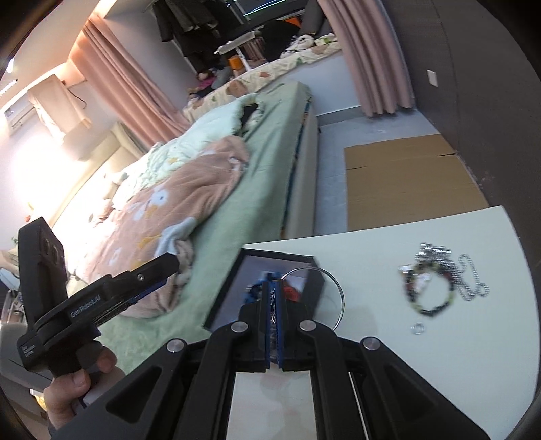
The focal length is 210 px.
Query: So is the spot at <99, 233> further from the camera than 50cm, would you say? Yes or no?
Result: yes
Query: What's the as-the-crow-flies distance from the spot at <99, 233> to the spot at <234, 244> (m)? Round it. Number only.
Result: 1.22
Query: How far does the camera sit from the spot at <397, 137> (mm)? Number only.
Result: 1023
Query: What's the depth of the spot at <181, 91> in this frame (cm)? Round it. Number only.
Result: 172
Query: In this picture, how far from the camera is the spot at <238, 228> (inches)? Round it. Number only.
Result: 16
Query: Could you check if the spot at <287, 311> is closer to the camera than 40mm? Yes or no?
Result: no
